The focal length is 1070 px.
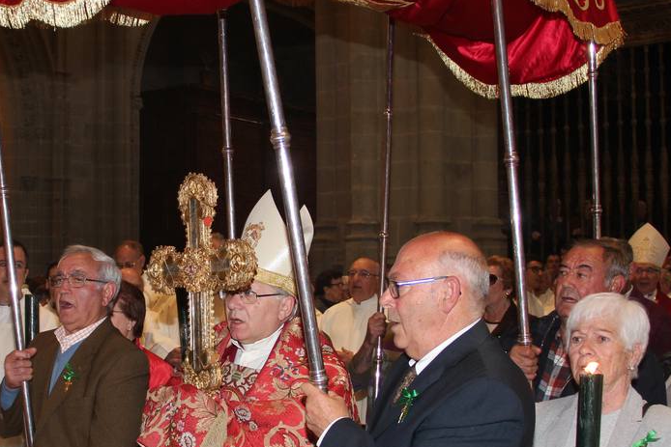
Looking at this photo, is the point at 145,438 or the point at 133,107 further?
the point at 133,107

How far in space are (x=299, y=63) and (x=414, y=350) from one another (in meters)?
15.5

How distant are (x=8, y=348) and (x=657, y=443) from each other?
13.8 feet

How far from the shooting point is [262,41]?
2619 millimetres

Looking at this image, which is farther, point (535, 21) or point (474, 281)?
point (535, 21)

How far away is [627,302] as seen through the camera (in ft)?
9.58

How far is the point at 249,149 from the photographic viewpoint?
16.8m

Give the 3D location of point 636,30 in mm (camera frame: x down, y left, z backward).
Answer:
(-2060, -3204, -12086)

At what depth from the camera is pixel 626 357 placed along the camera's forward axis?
113 inches

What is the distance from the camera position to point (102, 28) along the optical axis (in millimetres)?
14562

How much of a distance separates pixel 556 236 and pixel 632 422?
9.80 m

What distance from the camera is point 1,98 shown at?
14377mm

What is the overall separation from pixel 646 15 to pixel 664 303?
5.96 metres

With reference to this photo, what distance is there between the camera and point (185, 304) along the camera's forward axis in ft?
12.1

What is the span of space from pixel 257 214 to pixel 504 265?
3853 mm

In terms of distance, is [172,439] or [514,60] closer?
[172,439]

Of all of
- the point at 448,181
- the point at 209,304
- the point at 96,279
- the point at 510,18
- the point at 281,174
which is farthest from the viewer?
the point at 448,181

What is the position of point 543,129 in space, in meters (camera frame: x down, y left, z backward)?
(-1.09, -2.42, -12.99)

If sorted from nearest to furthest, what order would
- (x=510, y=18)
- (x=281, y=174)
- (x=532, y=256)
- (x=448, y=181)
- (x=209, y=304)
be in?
(x=281, y=174)
(x=209, y=304)
(x=510, y=18)
(x=448, y=181)
(x=532, y=256)

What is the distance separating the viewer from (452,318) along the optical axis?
255 cm

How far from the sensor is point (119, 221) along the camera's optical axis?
14.6 m

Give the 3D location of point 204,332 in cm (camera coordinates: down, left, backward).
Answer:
(32, 39, -314)

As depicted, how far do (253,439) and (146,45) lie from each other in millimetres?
12559
